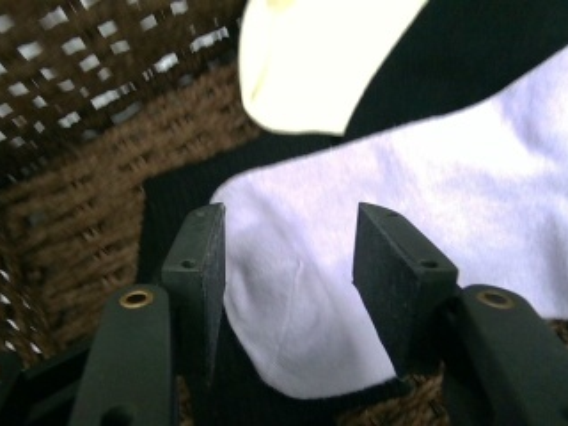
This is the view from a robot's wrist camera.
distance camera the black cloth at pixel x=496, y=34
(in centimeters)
14.0 cm.

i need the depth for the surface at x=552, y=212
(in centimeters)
13.1 cm.

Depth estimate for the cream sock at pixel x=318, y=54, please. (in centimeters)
15.4 cm.

